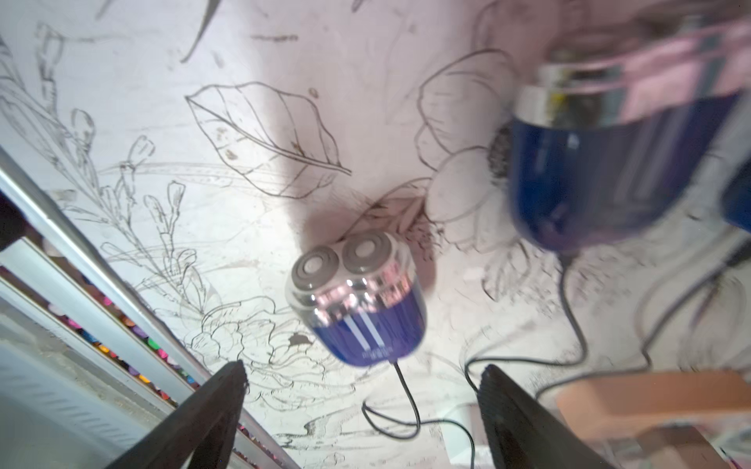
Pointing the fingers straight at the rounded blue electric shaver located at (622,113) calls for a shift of 0.066 m right and 0.083 m up.
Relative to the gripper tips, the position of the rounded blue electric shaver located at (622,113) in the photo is higher.
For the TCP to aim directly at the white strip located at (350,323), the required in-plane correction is 0.005 m left and 0.005 m up.
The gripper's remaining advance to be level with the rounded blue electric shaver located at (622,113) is 0.010 m.
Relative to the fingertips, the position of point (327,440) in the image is lower.
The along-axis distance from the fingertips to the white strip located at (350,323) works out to 0.020 m.
